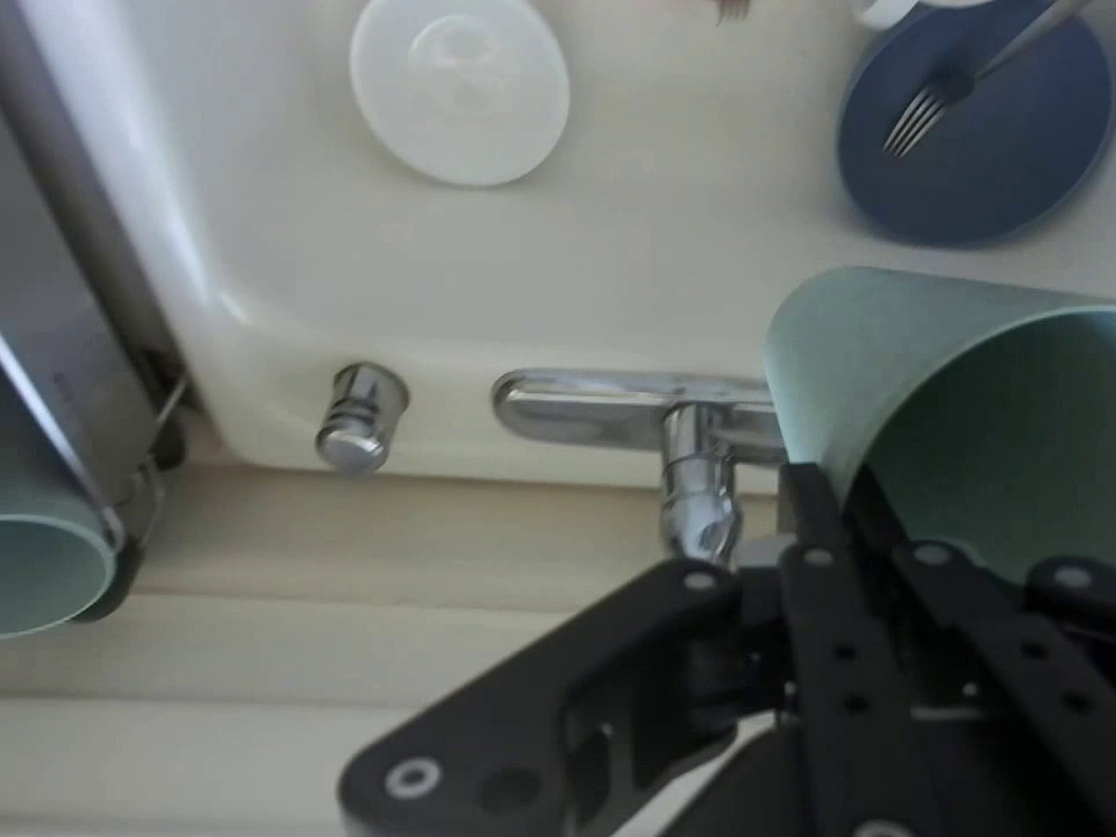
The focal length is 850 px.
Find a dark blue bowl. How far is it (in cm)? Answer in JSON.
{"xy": [994, 167], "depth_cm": 63.3}
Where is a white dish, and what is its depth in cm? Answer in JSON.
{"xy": [458, 93], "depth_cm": 57.0}
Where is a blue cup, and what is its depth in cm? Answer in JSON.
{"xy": [1039, 437], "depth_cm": 21.8}
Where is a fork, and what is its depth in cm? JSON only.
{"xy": [932, 108], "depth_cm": 59.9}
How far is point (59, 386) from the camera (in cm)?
40.3
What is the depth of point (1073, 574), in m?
0.12
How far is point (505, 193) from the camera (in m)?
0.64
